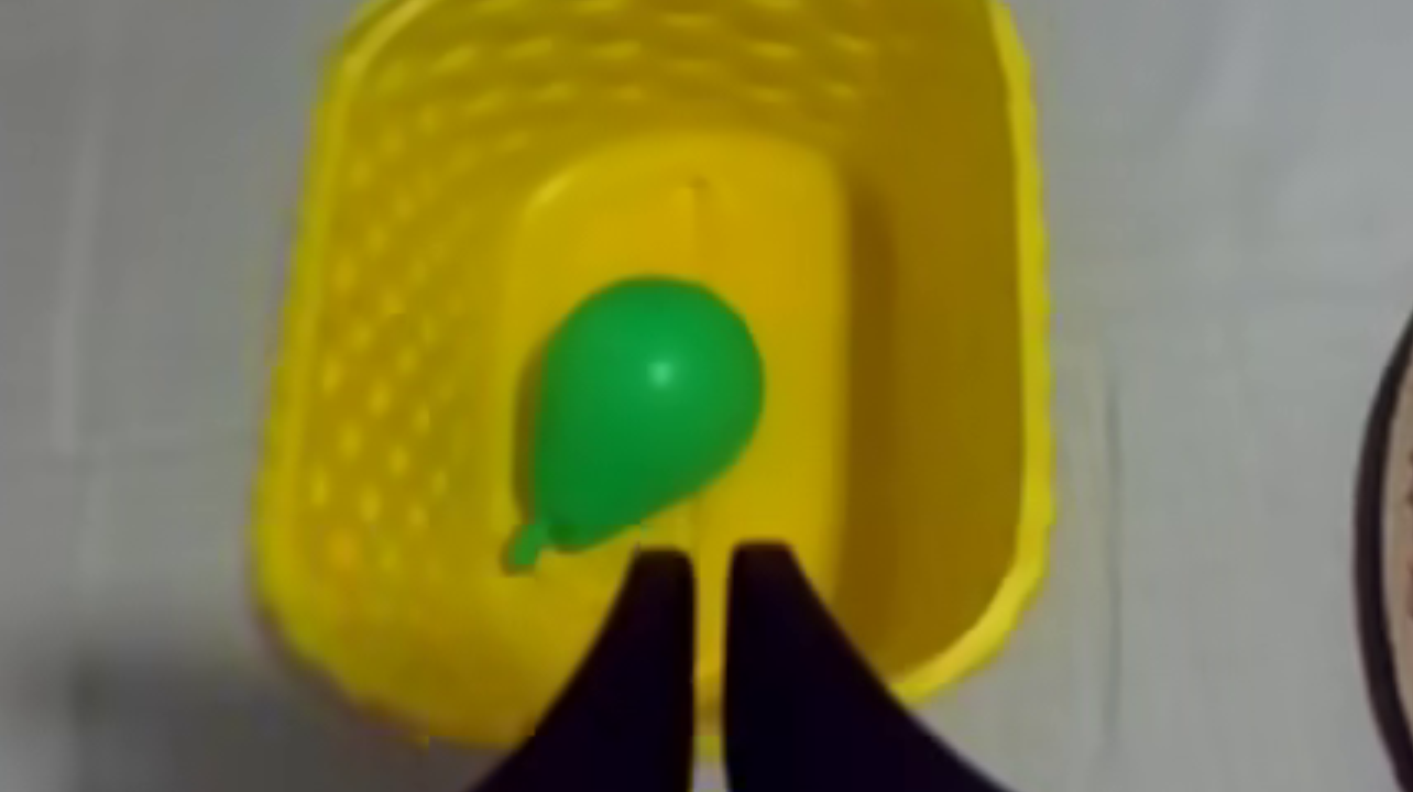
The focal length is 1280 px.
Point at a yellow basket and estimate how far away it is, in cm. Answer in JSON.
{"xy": [698, 90], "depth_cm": 43.1}
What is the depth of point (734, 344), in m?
0.386
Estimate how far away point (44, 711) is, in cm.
40.2
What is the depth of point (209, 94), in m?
0.491
